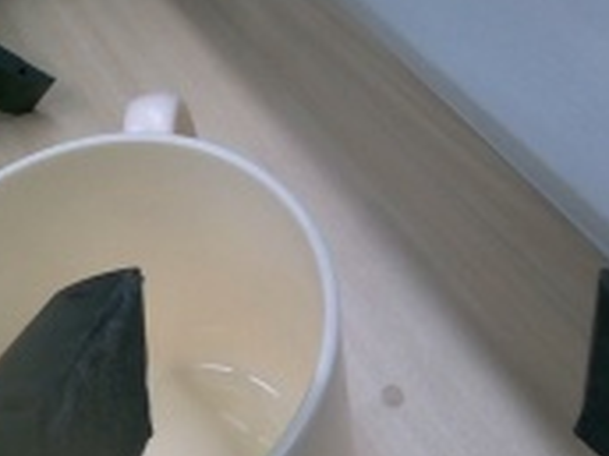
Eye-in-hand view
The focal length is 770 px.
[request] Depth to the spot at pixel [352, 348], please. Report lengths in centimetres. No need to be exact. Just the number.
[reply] 22
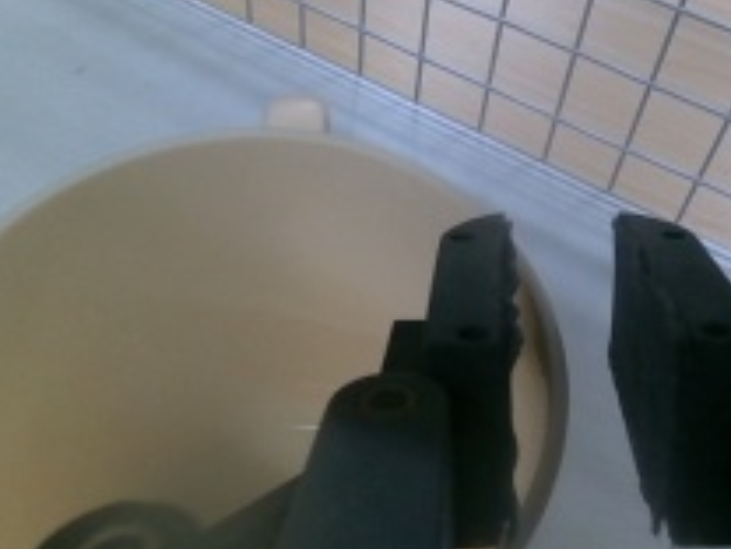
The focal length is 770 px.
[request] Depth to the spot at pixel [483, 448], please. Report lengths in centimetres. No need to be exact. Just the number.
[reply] 8
